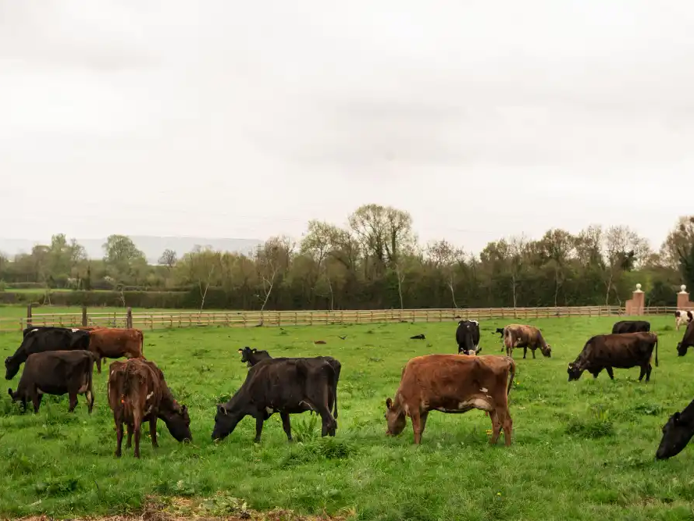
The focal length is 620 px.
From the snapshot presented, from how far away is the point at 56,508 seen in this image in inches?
282

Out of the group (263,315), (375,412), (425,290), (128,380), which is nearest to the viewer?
(128,380)

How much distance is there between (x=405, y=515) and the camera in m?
6.59

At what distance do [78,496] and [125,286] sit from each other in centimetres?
6918

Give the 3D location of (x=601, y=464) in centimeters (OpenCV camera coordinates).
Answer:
(348, 279, 832)

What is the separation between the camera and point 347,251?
207 feet

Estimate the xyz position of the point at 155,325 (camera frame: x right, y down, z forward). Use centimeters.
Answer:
(-1179, 400, 3831)

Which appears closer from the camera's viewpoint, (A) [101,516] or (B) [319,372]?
(A) [101,516]

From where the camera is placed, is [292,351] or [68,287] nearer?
[292,351]

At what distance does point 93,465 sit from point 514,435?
645 centimetres

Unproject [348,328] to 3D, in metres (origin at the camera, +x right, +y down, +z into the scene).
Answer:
(0.10, 4.22, 38.17)

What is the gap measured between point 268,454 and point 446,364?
311 centimetres

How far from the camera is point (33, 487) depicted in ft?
25.6

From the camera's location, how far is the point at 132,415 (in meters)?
9.52

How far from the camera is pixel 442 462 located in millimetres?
8467

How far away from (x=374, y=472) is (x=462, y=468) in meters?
1.19

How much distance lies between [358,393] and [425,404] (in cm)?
547

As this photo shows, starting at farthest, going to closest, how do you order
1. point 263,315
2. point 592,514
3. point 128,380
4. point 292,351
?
point 263,315 → point 292,351 → point 128,380 → point 592,514

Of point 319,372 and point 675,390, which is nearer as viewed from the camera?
point 319,372

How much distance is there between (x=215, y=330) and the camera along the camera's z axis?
118 ft

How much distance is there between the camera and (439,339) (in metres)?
30.7

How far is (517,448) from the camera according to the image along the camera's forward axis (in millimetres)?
9082

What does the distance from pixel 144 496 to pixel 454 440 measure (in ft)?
15.6
